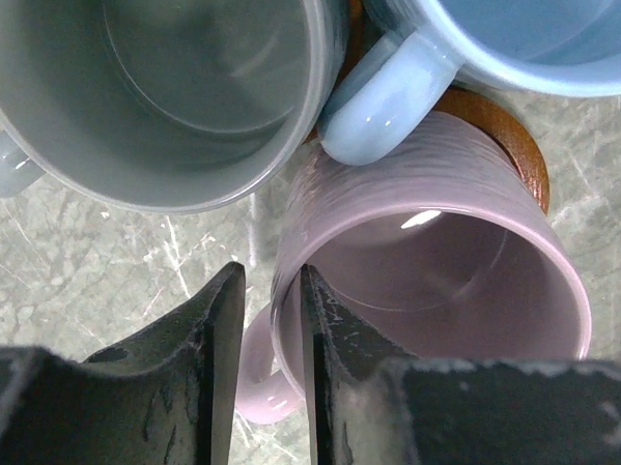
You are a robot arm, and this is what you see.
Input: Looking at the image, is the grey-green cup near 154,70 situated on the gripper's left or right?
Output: Left
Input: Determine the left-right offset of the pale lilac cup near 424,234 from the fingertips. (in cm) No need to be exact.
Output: Right: 7 cm
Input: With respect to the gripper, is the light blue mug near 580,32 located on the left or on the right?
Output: Right
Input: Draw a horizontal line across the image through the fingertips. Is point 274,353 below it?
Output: Yes
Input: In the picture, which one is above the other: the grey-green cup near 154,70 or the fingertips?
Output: The grey-green cup near 154,70
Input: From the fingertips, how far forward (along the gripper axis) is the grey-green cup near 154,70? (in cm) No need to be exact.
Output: About 9 cm
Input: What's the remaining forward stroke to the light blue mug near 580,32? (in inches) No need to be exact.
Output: About 3 in
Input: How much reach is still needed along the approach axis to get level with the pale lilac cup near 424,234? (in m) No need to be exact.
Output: About 0.04 m
